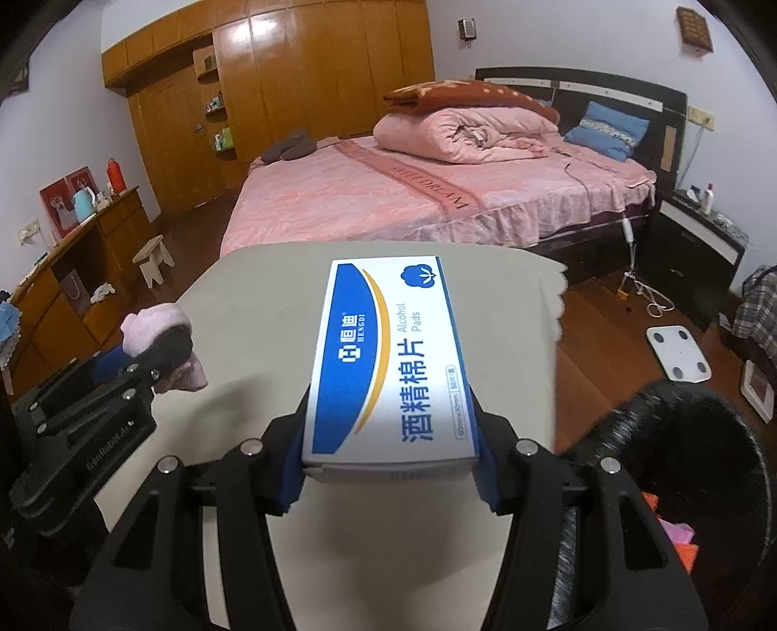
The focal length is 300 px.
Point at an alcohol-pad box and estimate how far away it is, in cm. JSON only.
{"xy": [389, 406], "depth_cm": 9.1}
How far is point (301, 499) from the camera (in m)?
0.193
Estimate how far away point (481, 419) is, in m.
0.088
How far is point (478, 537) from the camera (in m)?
0.159
